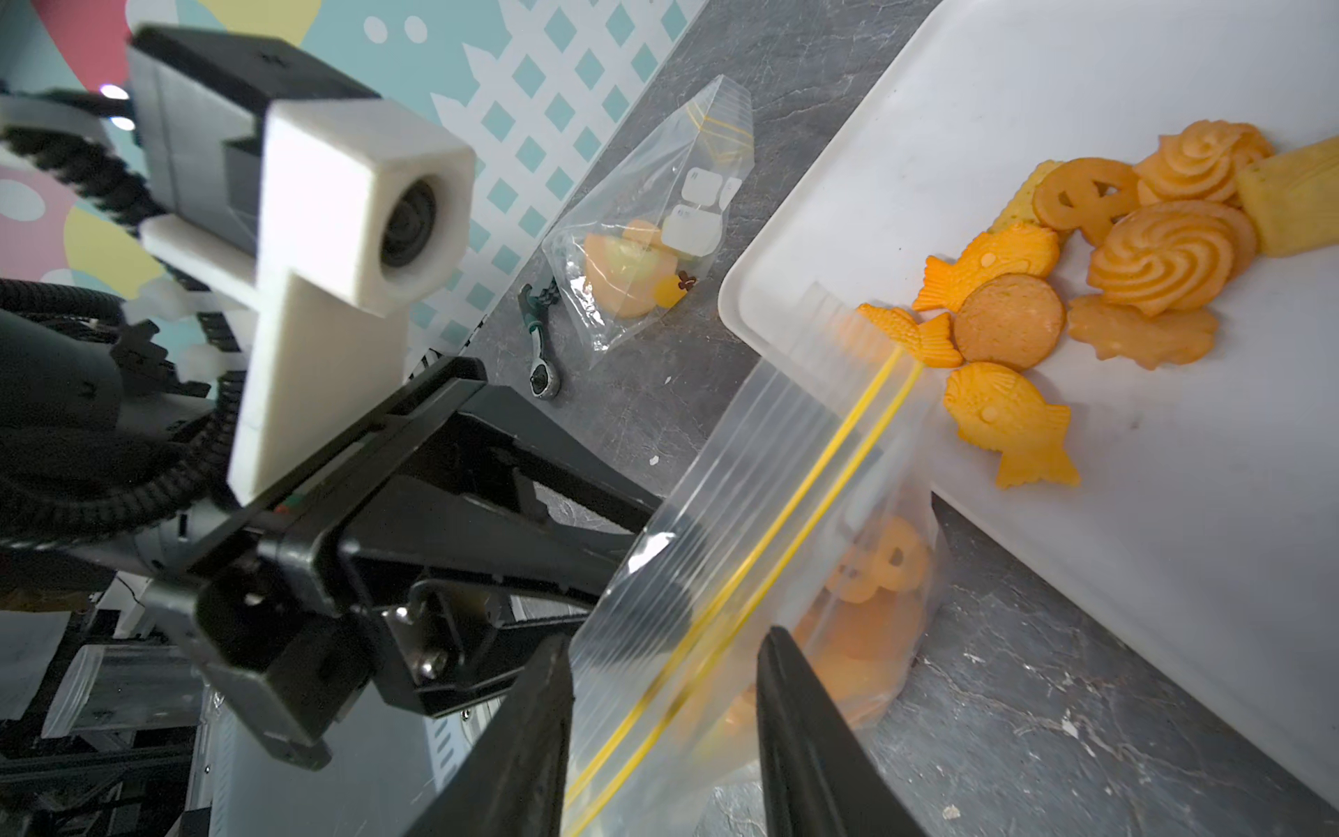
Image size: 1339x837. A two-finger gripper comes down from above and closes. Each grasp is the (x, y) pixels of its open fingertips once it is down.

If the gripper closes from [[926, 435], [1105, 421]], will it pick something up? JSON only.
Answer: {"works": true}

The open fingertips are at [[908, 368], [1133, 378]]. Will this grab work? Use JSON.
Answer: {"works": false, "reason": "slips"}

